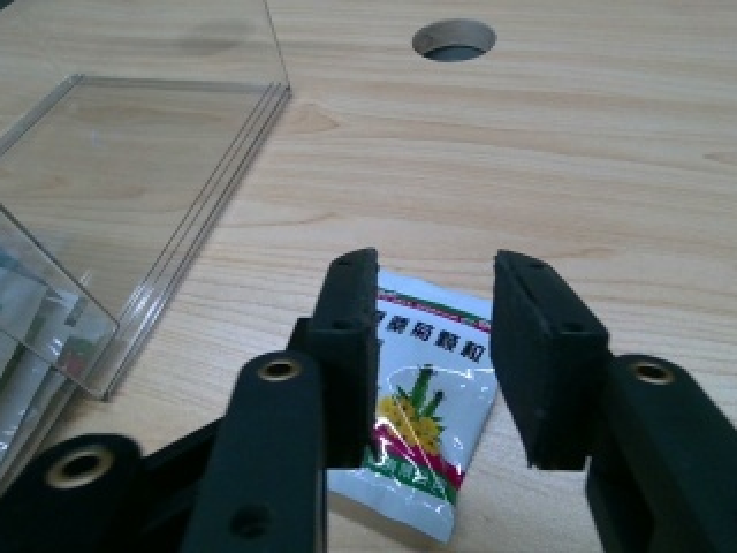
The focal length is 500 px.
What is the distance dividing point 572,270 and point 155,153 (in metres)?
0.192

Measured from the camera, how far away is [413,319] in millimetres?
173

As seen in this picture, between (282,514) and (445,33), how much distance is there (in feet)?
1.047

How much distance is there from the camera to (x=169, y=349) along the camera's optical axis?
190 mm

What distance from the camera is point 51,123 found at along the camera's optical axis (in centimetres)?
25.5

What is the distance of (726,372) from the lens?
0.154 m

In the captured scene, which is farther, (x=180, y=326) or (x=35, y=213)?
(x=35, y=213)

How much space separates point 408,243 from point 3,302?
5.25 inches

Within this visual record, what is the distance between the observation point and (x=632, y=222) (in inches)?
7.69

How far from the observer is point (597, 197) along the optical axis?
206 mm

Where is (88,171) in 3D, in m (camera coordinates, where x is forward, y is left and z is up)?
(0.233, 0.127, 0.048)

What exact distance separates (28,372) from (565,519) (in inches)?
6.46

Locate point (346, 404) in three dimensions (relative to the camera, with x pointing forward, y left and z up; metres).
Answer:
(0.077, 0.003, -0.020)

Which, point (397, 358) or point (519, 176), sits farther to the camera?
point (519, 176)

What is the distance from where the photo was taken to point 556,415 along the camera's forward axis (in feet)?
0.243

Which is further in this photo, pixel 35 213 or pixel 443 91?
pixel 443 91

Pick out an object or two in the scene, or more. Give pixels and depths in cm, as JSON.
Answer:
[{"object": "single white sachet", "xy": [415, 425], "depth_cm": 15.1}]

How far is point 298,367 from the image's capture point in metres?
0.072
